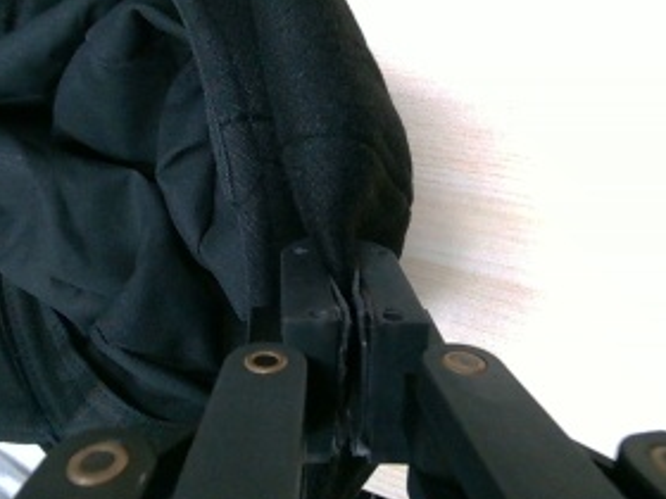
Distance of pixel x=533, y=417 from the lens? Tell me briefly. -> Measured from the camera, pixel x=533, y=417 is 6.4cm away.
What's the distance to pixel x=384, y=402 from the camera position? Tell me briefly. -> In this image, the depth of pixel x=384, y=402 is roughly 8.3cm.
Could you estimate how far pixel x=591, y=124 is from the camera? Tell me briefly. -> The z-distance from the camera to pixel x=591, y=124 is 19.7cm.
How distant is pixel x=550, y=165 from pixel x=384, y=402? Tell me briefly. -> From pixel x=384, y=402 to pixel x=550, y=165 it is 15.1cm.
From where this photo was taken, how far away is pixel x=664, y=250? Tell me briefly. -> The distance between the lens and pixel x=664, y=250 is 19.7cm.
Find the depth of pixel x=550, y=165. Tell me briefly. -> Pixel x=550, y=165 is at a depth of 20.2cm.
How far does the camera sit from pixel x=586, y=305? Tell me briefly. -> Along the camera's viewing axis, pixel x=586, y=305 is 20.6cm out.
